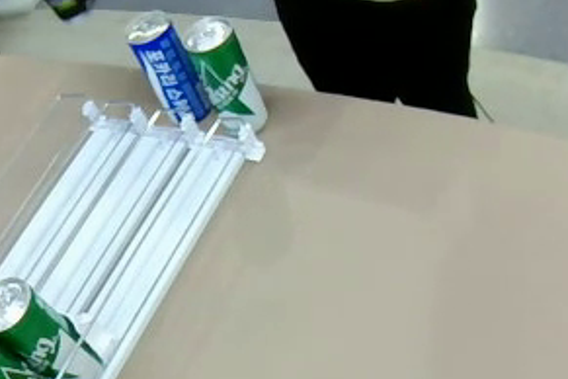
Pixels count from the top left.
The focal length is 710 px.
**Sweeping sideways from the photo's centre, which direction gets you to the edge without ever passing the white rack at (116, 211), left or right? Answer in JSON.**
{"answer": "right"}

**Would the white rack at (116, 211) sit on the left once the photo is rotated through 180 degrees? Answer in JSON.**
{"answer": "no"}

